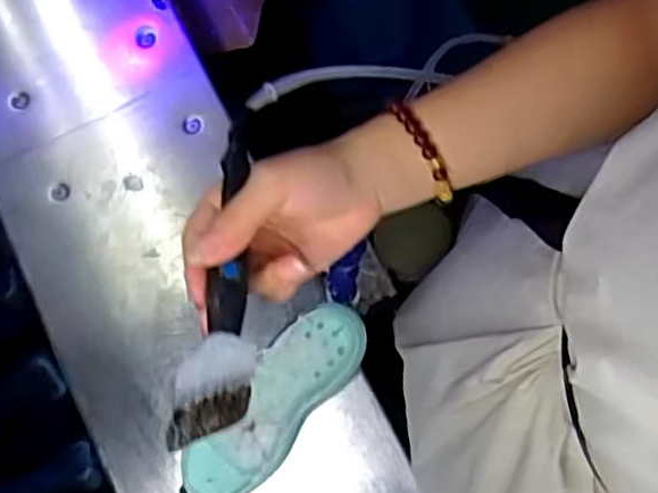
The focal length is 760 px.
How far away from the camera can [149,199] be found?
2.392 feet

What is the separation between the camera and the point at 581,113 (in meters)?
0.405

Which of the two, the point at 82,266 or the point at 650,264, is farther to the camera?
the point at 82,266

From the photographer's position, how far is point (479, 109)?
405 mm

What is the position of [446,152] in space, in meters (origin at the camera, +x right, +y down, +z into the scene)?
(0.063, -0.051, 0.412)

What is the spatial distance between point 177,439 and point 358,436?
34.6cm

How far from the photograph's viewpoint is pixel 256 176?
14.74 inches

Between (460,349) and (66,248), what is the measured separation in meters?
0.398

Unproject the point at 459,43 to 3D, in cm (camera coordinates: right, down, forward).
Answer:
(10.6, -16.4, 61.4)

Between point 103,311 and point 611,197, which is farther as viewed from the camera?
point 103,311

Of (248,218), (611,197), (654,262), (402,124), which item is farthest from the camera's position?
(402,124)

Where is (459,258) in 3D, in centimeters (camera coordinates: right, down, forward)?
(10.5, 1.0, 61.3)

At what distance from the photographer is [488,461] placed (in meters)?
0.477

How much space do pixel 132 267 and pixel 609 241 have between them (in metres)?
0.511

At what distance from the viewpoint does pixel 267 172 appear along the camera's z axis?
1.232 feet

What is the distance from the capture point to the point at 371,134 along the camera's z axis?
15.81 inches

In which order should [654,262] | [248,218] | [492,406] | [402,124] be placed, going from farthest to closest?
[492,406] > [402,124] > [248,218] > [654,262]

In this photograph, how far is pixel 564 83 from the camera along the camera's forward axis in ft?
1.304

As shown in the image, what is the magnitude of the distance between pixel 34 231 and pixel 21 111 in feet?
0.444

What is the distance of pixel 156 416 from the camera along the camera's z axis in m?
0.676

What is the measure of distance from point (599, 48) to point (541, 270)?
0.458 feet

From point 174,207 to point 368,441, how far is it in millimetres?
280

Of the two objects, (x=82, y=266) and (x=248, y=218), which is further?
(x=82, y=266)
